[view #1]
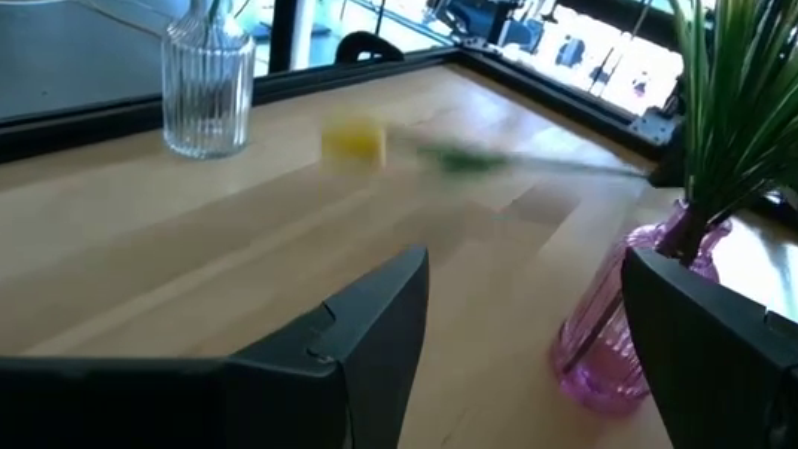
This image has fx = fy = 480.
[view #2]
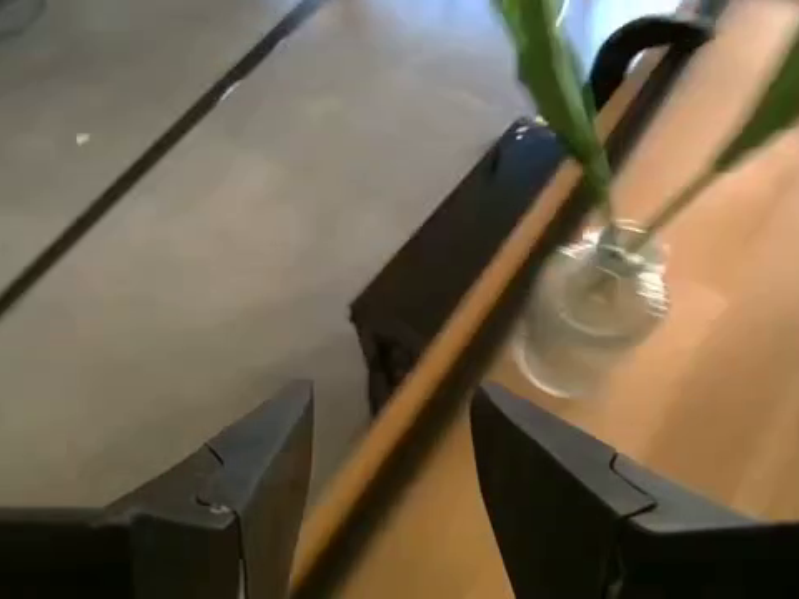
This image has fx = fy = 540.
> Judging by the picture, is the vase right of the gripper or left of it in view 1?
Left.
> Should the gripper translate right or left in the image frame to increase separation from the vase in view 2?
Left.
